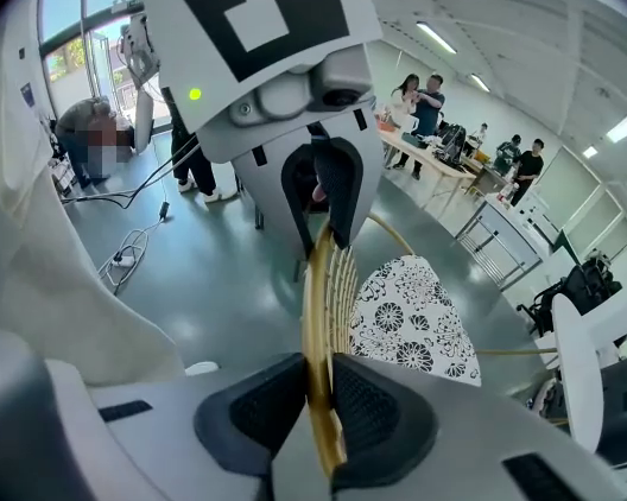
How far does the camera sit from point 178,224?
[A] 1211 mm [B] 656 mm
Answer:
A
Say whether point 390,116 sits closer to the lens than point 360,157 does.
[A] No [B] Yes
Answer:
A
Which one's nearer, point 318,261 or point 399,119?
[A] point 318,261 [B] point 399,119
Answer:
A
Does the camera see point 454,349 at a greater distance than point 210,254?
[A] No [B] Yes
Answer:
A
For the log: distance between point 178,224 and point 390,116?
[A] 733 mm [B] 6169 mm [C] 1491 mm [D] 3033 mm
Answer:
D
